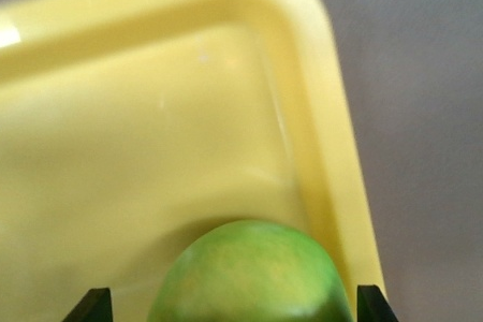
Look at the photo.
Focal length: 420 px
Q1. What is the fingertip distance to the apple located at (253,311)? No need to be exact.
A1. ~1 inch

